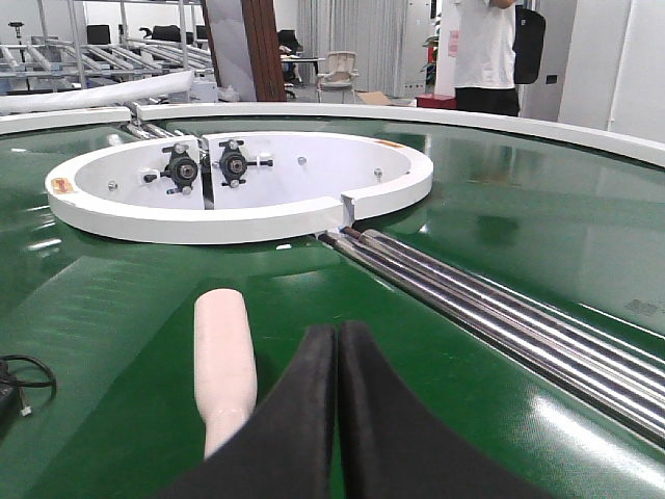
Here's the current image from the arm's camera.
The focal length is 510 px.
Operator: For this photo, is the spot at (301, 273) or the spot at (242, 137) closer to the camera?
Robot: The spot at (301, 273).
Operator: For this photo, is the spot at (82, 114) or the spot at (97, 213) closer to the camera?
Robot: The spot at (97, 213).
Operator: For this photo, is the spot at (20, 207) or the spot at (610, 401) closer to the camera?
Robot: The spot at (610, 401).
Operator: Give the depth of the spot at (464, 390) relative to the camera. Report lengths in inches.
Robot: 15.4 in.
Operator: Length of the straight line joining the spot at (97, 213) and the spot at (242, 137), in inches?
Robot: 21.8 in.
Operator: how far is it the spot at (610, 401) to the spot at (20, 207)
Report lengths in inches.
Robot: 31.7 in.
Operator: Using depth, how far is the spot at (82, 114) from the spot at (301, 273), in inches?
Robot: 46.0 in.
